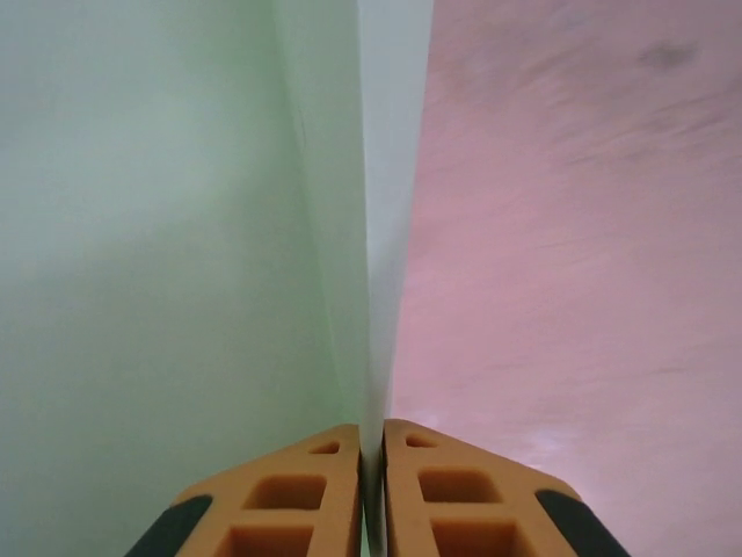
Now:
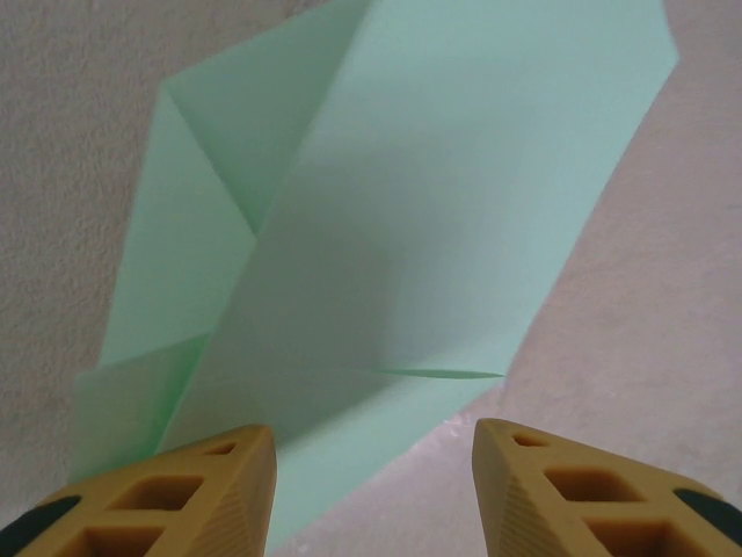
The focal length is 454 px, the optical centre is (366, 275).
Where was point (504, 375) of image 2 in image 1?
[399, 367]
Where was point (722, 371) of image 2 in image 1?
[585, 358]
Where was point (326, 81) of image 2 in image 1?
[275, 241]
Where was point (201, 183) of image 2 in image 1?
[229, 291]
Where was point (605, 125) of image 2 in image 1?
[430, 226]
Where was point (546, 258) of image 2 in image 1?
[408, 300]
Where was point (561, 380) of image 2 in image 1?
[441, 369]
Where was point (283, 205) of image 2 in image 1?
[259, 294]
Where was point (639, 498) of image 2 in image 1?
on the gripper
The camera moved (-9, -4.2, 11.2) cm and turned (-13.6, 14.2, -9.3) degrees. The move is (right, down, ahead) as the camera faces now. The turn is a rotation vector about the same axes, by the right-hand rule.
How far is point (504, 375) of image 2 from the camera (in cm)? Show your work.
Match in image 1: (399, 367)
Lens distortion: small
With the camera's turn undone = (399, 367) rotated by (13.6, -14.2, 9.3) degrees = (279, 253)
Disparity in x = 279 − 504 = -225 px
Pixels from centre = 279 − 366 = -87 px
Depth = (focal length × move right − pixels from centre × move ahead) ÷ disparity = (454 × (-9) − (-87) × 11.2) ÷ (-225) = (-4086 − (-974.4)) ÷ (-225) = -3111.6 ÷ (-225) = 13.8 cm
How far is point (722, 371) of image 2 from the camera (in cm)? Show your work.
Match in image 1: (585, 358)
Lens distortion: small
With the camera's turn undone = (585, 358) rotated by (13.6, -14.2, 9.3) degrees = (450, 269)
Disparity in x = 450 − 722 = -272 px
Pixels from centre = 450 − 366 = 84 px
Depth = (focal length × move right − pixels from centre × move ahead) ÷ disparity = (454 × (-9) − 84 × 11.2) ÷ (-272) = (-4086 − 940.8) ÷ (-272) = -5026.8 ÷ (-272) = 18.5 cm
